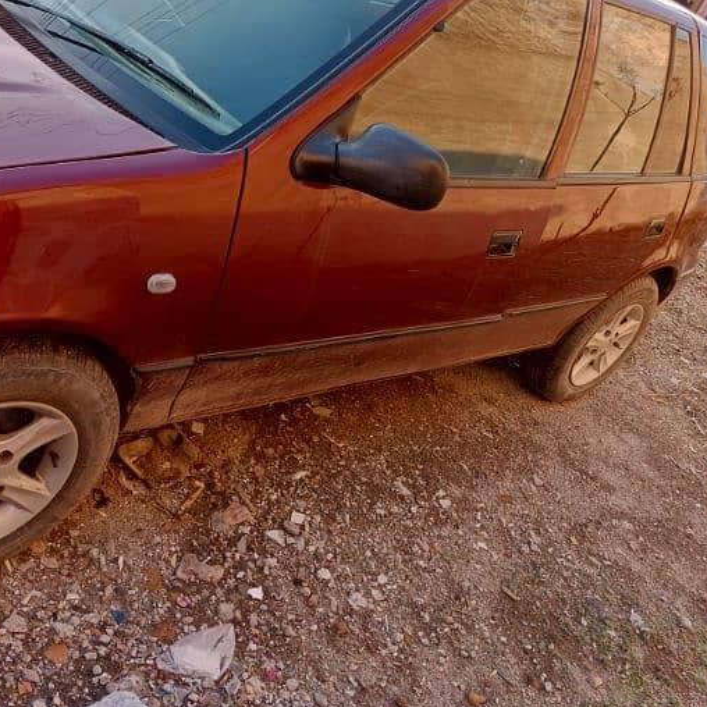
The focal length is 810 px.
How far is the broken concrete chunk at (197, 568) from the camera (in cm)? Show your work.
Edges: (178, 563), (220, 579)
Real span ≈ 13.6 cm
Span in the image = √((220 - 178)² + (579 - 563)²) = 45 px
Distance = focal length × real span / span in the image = 810 × 13.6 / 45 = 244.8 cm
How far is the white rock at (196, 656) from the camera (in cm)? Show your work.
Edges: (158, 657), (233, 657)
Real span ≈ 20.8 cm
Span in the image = 233 - 158 = 75 px
Distance = focal length × real span / span in the image = 810 × 20.8 / 75 = 224.6 cm
